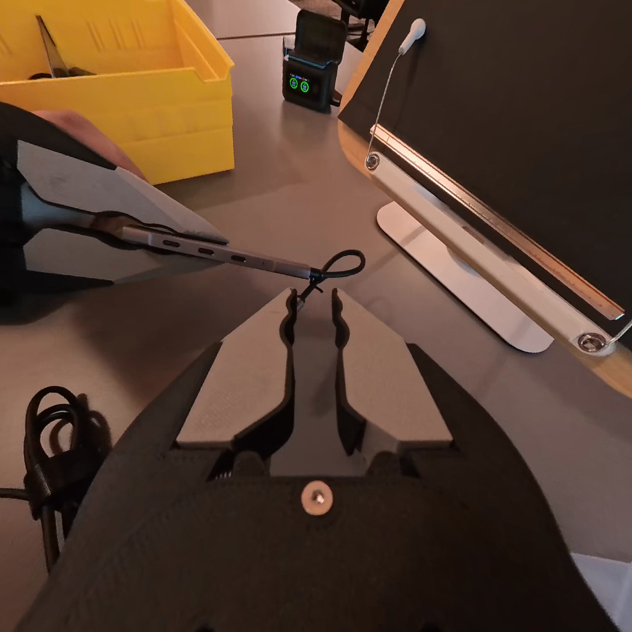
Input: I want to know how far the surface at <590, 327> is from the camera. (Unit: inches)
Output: 6.1 in.
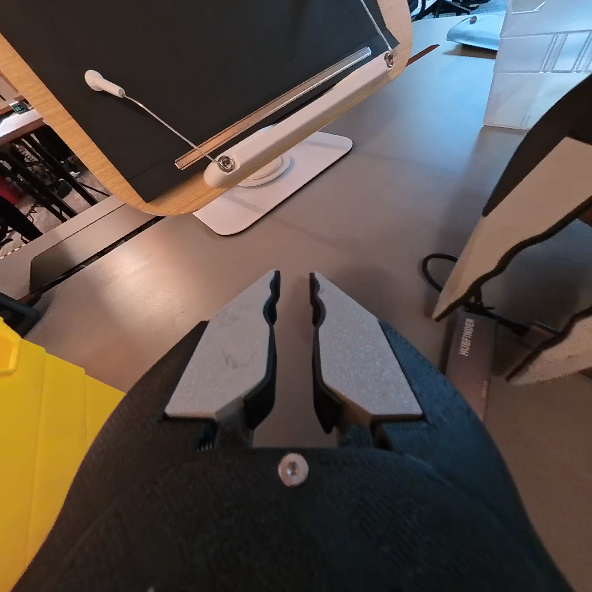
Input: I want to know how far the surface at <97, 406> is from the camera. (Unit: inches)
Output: 5.9 in.
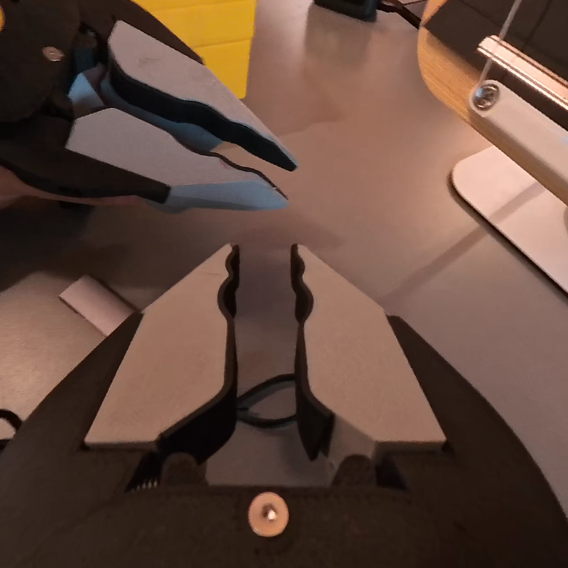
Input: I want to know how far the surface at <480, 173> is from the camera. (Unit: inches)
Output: 11.1 in.
